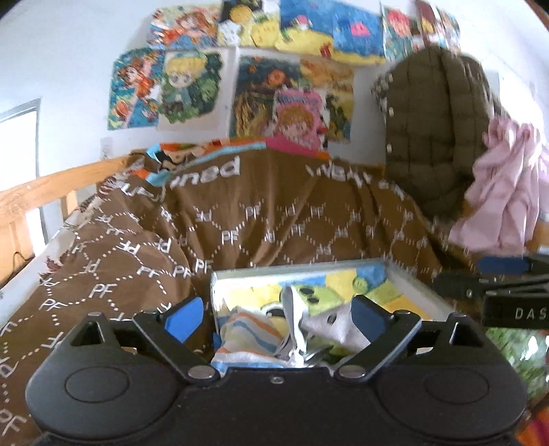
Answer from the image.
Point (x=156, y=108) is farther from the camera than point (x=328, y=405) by 855 mm.
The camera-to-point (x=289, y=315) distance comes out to 252 mm.
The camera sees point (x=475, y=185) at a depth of 565 mm.
